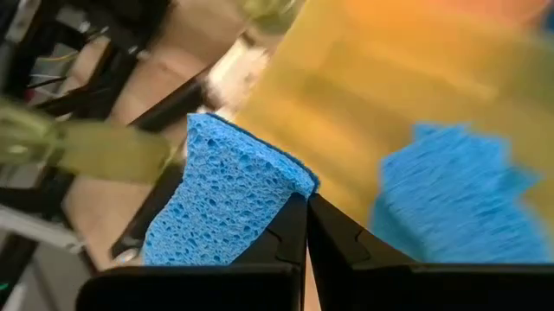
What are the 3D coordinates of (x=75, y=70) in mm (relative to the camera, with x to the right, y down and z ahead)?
(-402, -169, 545)

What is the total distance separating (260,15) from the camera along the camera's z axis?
1.079 ft

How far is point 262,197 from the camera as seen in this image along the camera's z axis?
11.4 centimetres

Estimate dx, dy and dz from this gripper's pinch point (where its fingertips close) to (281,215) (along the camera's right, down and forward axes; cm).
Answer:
(-1.0, -0.1, -2.6)

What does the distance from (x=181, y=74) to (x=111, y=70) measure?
14.5 cm

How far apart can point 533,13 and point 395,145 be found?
0.524 ft

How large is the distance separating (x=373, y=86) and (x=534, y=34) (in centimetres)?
13.2

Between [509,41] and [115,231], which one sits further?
[115,231]

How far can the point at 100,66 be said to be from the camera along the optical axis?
0.478 m

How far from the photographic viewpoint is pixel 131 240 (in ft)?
1.202

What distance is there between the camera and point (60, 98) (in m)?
0.442

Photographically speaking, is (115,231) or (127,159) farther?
(115,231)

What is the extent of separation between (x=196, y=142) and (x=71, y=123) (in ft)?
0.779

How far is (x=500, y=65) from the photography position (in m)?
0.234

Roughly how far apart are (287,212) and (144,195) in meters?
0.378

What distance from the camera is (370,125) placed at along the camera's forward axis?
0.275 metres

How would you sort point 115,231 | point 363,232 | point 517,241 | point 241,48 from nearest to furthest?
1. point 363,232
2. point 517,241
3. point 241,48
4. point 115,231

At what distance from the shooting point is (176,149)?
0.374 meters

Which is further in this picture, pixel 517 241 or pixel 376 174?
pixel 376 174

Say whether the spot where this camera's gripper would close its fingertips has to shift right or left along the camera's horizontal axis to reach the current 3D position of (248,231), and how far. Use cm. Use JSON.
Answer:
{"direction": "left", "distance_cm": 2.4}

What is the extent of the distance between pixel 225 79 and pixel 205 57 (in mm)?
102

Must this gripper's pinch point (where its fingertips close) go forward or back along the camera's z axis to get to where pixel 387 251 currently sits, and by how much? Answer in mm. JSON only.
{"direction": "back", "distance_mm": 47}

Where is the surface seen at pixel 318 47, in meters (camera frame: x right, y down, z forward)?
(0.041, -0.119, 0.304)

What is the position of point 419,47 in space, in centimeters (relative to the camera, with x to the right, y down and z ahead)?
(13.4, -10.4, 26.7)

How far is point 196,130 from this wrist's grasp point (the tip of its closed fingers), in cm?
5.9

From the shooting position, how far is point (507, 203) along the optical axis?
0.569 feet

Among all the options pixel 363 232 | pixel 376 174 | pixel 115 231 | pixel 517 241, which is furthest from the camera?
pixel 115 231
